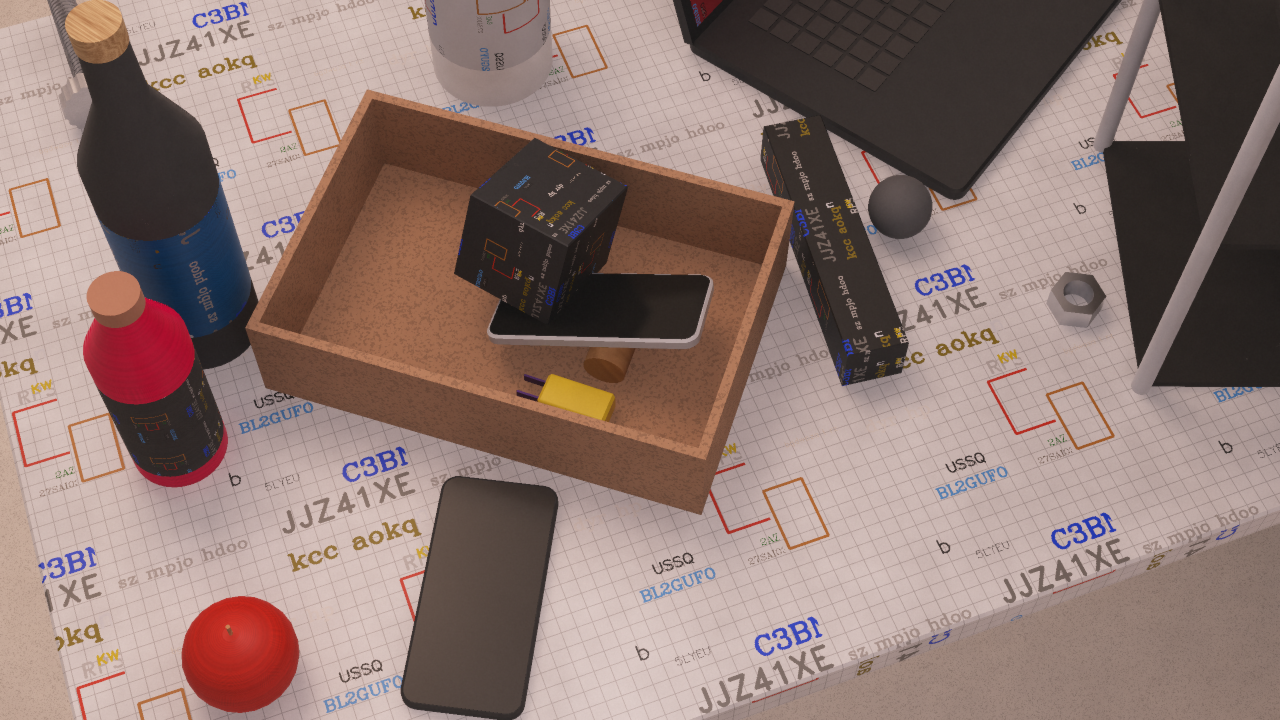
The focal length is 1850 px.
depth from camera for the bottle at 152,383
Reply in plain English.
The camera is 1.073 metres from the bottle at 152,383.
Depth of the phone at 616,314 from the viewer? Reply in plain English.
1.193 metres, roughly.
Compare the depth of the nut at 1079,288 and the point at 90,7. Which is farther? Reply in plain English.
I think the nut at 1079,288.
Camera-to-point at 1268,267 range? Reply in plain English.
Around 1.264 metres.
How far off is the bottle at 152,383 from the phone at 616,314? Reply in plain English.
Looks like 0.297 metres.
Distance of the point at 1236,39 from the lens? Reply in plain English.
About 1.159 metres from the camera.
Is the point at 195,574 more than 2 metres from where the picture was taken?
No
